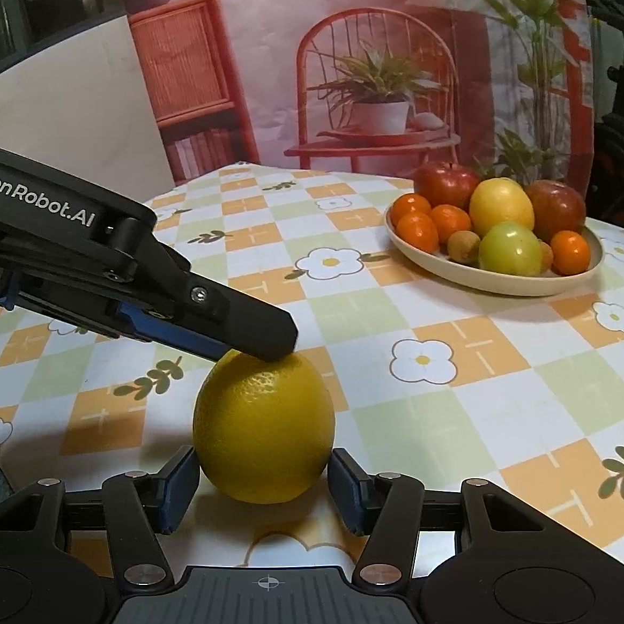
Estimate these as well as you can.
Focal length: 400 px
Is the round yellow citrus fruit near 262,420 more than 4 inches wide, edge to edge? Reply YES or NO.
Answer:
NO.
The beige plate near 548,284 is how far from the camera, in inches?
Answer:
8.1 inches.
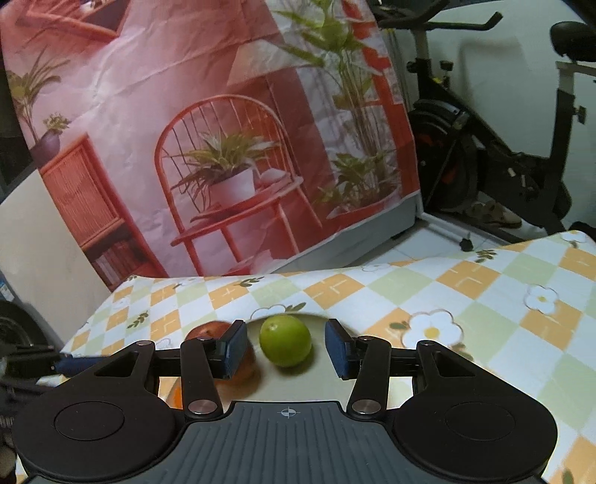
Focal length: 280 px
Is the green fruit more than 1 inch wide, edge to edge? Reply YES or NO.
Answer:
YES.
The green fruit is how far from the camera, in inches?
Answer:
8.8 inches.
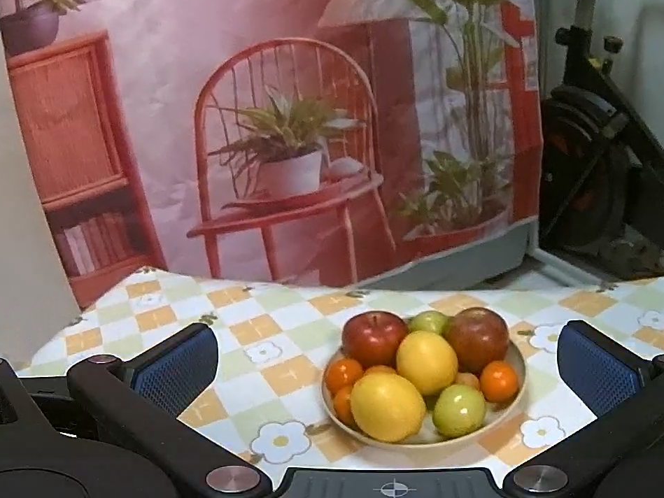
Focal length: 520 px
The round yellow citrus fruit near 386,407 is how far from the camera, in inches?
Answer:
15.5 inches.
